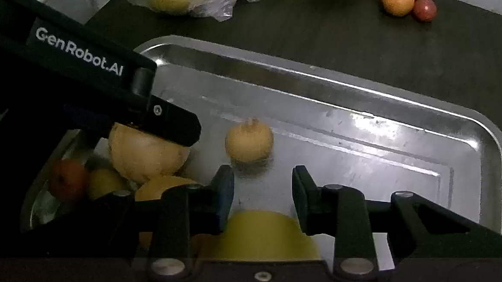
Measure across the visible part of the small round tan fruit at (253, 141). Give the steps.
Actual size ≈ 2.9 cm
Edge pixels: (225, 141), (273, 141)
Size in the image = 273 − 225 = 48 px
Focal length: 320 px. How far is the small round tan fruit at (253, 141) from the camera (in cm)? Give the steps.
Distance from the camera = focal length × actual size / size in the image = 320 × 2.9 / 48 = 19.3 cm
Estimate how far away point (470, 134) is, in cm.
20.0
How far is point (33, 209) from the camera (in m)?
0.162
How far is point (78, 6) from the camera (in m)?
0.558
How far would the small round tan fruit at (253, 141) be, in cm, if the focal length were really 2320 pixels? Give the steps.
Distance from the camera = focal length × actual size / size in the image = 2320 × 2.9 / 48 = 140.2 cm
